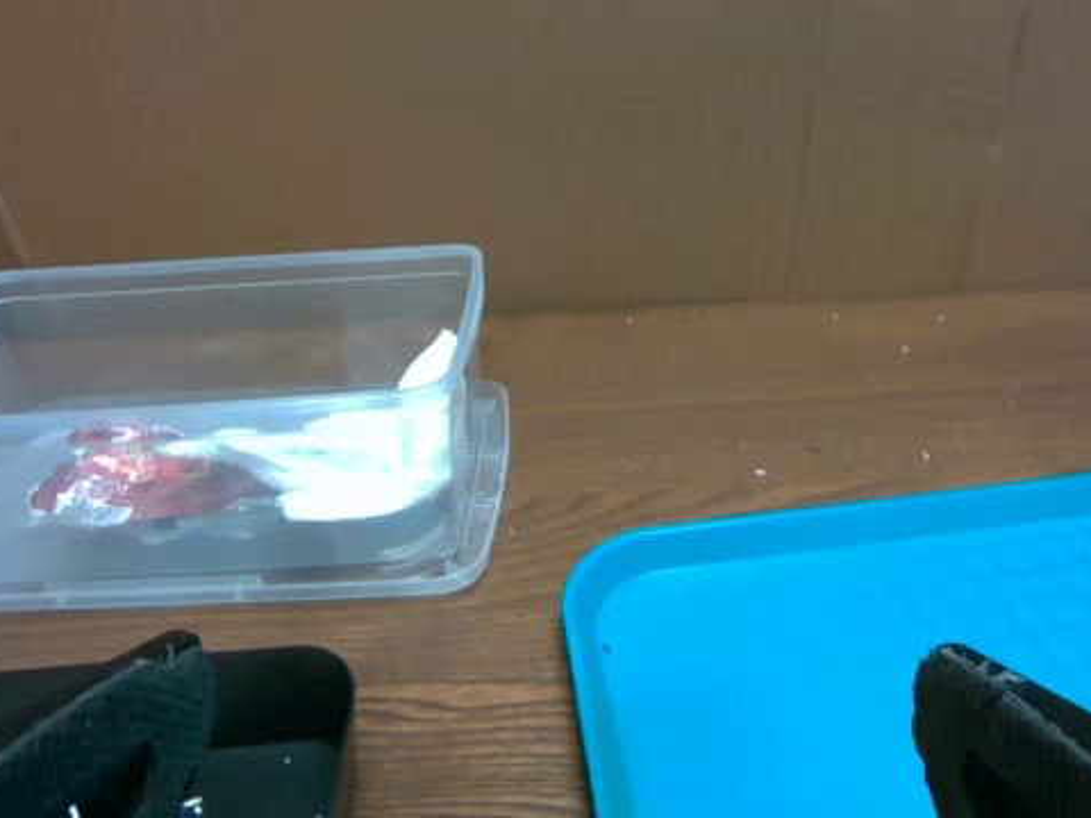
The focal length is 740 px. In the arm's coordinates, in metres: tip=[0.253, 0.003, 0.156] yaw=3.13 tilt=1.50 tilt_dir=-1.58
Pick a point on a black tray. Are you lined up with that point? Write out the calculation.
Black tray: at (276, 762)
Spot straight below the gripper: below the picture
Error right in the picture ~ -0.113 m
Error up in the picture ~ 0.100 m
Picture right, in the arm's axes = (cos(yaw), sin(yaw)) = (cos(3.13), sin(3.13)) = (-1.000, 0.012)
Picture up, in the arm's axes = (-sin(yaw), cos(yaw)) = (-0.012, -1.000)
Move = error right * picture right + error up * picture up = -0.113 * (-1.000, 0.012) + 0.100 * (-0.012, -1.000) = (0.112, -0.101) m
New position = tip + move = (0.253, 0.003) + (0.112, -0.101) = (0.365, -0.098) m
Length of the move = sqrt(0.112**2 + (-0.101)**2) = 0.151 m
Lined up (within 0.02 m)? 0.151 >= 0.02, so no
